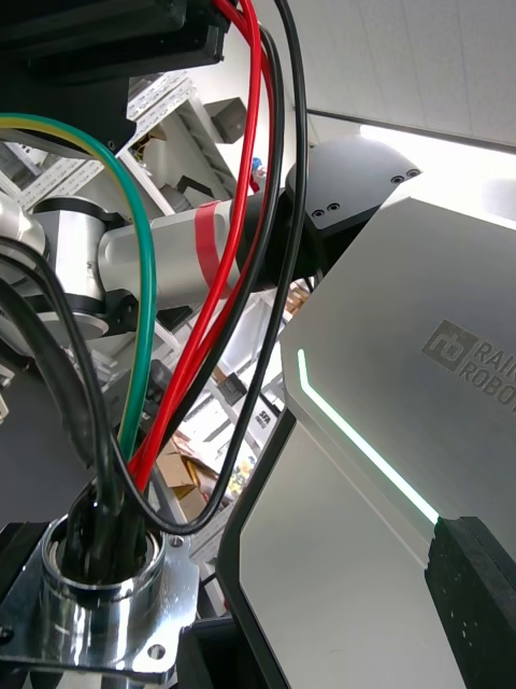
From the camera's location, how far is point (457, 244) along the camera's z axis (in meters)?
0.180

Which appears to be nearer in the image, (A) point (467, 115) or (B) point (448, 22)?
(B) point (448, 22)

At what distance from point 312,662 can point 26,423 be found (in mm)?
2421

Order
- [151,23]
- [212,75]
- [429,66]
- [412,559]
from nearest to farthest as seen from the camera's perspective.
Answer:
[151,23] → [412,559] → [429,66] → [212,75]

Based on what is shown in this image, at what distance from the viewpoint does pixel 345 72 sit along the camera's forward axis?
2.447 meters

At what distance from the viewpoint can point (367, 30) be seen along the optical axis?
204.7 cm

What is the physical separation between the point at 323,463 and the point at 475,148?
227.0 centimetres

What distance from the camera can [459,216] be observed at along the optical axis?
0.605 feet

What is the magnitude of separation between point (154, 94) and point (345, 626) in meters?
2.741

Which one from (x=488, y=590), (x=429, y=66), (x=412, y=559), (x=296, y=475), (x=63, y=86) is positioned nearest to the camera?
(x=488, y=590)

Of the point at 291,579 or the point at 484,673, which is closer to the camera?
the point at 484,673

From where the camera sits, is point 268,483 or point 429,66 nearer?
point 268,483

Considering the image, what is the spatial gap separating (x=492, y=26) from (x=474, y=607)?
2.011m

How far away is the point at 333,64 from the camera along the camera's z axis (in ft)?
8.145

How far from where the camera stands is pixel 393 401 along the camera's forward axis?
0.586ft

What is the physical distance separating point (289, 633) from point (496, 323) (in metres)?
0.161

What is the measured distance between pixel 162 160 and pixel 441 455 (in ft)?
9.941

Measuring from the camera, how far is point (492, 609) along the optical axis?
0.079 m

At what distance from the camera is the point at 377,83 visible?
2.256 meters

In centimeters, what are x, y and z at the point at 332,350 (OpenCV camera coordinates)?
(3.9, 0.4, 21.1)

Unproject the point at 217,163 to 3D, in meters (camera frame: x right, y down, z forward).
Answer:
(-0.263, -1.287, 3.009)

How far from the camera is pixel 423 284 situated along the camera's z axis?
186 millimetres

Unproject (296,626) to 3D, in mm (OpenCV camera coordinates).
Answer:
(19, 128, 188)
